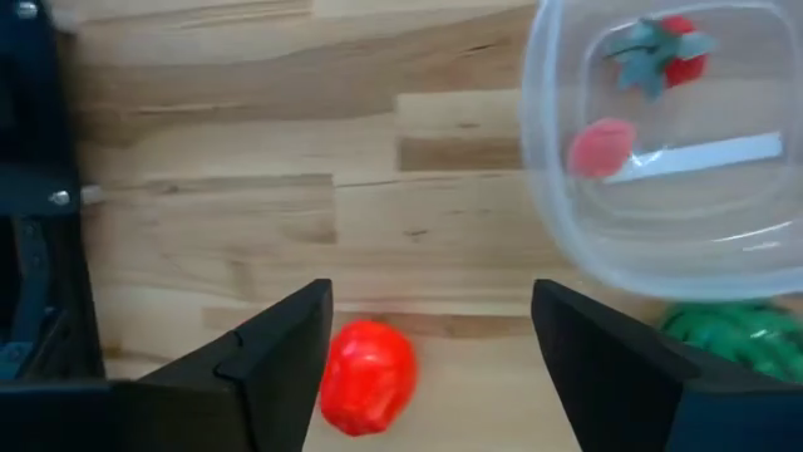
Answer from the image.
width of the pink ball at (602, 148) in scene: 3.2 cm
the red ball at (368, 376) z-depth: 22.8 cm
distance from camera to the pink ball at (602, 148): 21.9 cm
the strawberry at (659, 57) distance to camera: 20.3 cm
